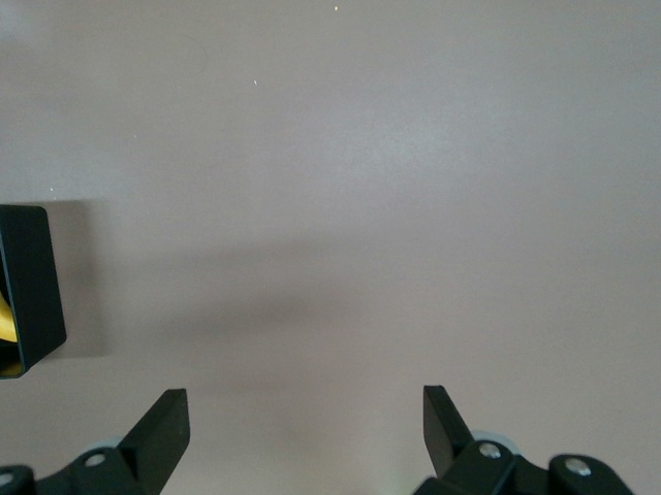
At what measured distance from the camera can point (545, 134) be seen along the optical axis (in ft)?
1.90

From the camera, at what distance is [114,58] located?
57.5 centimetres

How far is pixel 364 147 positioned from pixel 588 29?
1.159 feet

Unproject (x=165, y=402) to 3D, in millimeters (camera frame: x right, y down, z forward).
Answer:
(-58, 54, 138)

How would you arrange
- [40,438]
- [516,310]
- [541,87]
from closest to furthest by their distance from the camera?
[541,87] → [516,310] → [40,438]

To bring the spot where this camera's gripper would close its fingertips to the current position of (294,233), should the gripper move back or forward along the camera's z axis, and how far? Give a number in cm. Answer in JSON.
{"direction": "forward", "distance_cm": 44.5}

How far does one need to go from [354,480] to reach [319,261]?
0.38 m

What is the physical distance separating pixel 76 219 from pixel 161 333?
0.22 m

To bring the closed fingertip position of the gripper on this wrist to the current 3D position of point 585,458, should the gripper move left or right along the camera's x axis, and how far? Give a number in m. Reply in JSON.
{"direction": "right", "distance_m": 0.072}

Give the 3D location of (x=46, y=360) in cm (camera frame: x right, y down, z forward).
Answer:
(-46.7, 18.2, 64.5)

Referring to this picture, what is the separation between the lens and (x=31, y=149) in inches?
23.49

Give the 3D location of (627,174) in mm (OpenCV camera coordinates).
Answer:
(436, -110, 586)

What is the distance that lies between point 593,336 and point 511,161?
308mm

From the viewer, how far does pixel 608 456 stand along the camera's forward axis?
65.5 centimetres

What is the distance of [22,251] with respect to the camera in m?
0.55

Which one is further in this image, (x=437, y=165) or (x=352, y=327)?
(x=352, y=327)

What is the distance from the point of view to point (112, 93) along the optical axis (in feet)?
1.91

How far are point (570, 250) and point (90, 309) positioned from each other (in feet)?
2.48

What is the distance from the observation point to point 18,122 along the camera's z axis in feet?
1.94

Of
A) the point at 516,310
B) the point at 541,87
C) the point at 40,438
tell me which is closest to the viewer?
the point at 541,87

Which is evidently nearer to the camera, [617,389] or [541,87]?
[541,87]

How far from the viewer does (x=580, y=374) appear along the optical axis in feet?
2.08

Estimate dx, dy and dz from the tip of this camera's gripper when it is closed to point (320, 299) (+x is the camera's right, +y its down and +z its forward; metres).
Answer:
(-0.009, 0.019, 0.460)

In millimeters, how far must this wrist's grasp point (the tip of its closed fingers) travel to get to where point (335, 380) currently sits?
503

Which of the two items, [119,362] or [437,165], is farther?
[119,362]

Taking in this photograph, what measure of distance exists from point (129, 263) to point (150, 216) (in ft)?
0.27

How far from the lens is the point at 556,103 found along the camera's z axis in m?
0.57
